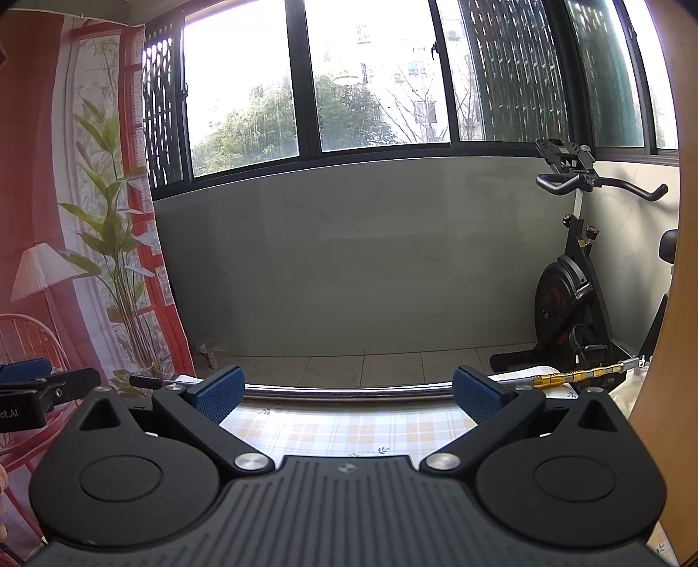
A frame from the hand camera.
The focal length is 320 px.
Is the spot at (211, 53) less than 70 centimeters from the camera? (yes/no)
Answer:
No
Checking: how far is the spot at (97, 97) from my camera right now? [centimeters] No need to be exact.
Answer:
68 centimeters
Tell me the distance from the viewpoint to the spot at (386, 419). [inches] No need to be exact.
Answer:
22 inches
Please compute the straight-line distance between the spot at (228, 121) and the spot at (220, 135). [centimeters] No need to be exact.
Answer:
9 centimeters
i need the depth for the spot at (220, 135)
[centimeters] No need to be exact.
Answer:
160 centimeters
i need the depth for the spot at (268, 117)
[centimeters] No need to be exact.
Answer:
153 centimeters
